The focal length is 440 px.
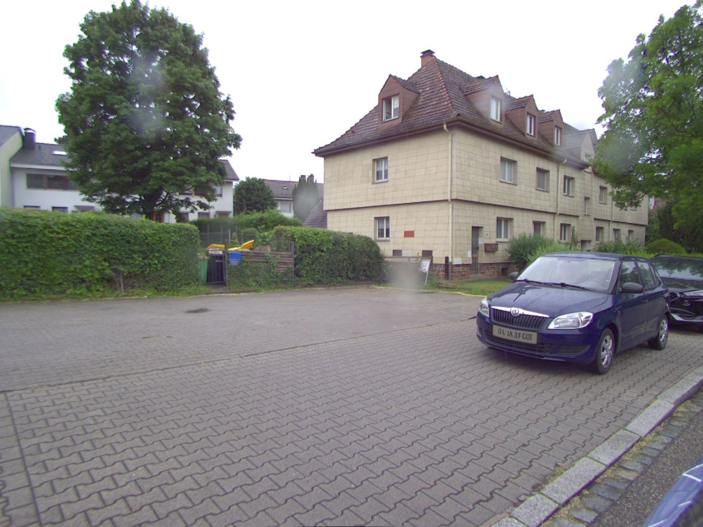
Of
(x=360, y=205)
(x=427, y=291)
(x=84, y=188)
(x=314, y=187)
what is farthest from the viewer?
(x=314, y=187)

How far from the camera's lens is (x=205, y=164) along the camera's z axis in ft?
97.5

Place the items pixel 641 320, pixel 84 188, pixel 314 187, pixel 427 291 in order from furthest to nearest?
1. pixel 314 187
2. pixel 84 188
3. pixel 427 291
4. pixel 641 320

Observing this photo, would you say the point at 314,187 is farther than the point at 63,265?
Yes

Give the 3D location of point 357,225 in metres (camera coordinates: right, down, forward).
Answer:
(0.30, -1.81, 21.56)

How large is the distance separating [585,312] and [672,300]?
9.82 feet

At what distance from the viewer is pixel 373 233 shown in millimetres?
20824

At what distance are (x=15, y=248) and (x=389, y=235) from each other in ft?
49.4

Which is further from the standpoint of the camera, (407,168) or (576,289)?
(407,168)

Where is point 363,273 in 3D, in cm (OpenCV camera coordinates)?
(47, 38, 1771)

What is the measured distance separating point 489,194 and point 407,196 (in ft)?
11.5

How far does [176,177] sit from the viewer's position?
2565 cm

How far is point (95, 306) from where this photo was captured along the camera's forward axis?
31.3 ft

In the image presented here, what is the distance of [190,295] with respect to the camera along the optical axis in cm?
1211

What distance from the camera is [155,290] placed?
12.1m

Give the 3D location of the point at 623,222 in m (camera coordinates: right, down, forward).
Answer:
(20.09, -2.89, 32.44)

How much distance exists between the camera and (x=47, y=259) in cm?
1041

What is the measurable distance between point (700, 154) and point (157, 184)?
81.1 feet

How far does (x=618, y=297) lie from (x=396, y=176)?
14495 mm

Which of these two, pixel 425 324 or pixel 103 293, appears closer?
pixel 425 324

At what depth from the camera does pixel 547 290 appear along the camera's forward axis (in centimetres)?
567

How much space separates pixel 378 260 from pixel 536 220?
10.1 m

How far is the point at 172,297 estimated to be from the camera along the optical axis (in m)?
11.7
